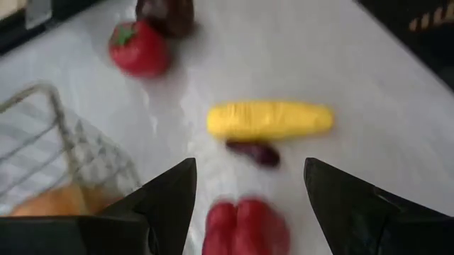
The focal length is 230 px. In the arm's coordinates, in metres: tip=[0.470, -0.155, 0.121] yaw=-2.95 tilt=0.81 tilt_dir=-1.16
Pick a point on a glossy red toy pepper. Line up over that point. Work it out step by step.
Glossy red toy pepper: pixel (245, 228)
Where the gripper would land: (269, 202)
Error right in the image ≈ -0.012 m
Error up in the image ≈ -0.025 m
Image right, in the arm's axes = (cos(yaw), sin(yaw)) = (cos(-2.95), sin(-2.95)) = (-0.982, -0.190)
Image up, in the arm's axes = (-sin(yaw), cos(yaw)) = (0.190, -0.982)
Move = error right * image right + error up * image up = -0.012 * (-0.982, -0.190) + (-0.025) * (0.190, -0.982) = (0.007, 0.027) m
Goal = tip + move = (0.470, -0.155) + (0.007, 0.027) = (0.477, -0.128) m
Distance to move = sqrt(0.007^2 + 0.027^2) = 0.028 m
Lined up already (within 0.02 m)? 0.028 >= 0.02, so no
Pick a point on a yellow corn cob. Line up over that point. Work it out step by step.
Yellow corn cob: pixel (269, 120)
Where the gripper would land: (269, 202)
Error right in the image ≈ 0.008 m
Error up in the image ≈ 0.067 m
Image right, in the arm's axes = (cos(yaw), sin(yaw)) = (cos(-2.95), sin(-2.95)) = (-0.982, -0.190)
Image up, in the arm's axes = (-sin(yaw), cos(yaw)) = (0.190, -0.982)
Move = error right * image right + error up * image up = 0.008 * (-0.982, -0.190) + 0.067 * (0.190, -0.982) = (0.005, -0.067) m
Goal = tip + move = (0.470, -0.155) + (0.005, -0.067) = (0.475, -0.222) m
Distance to move = sqrt(0.005^2 + (-0.067)^2) = 0.067 m
Lined up already (within 0.02 m)? 0.067 >= 0.02, so no
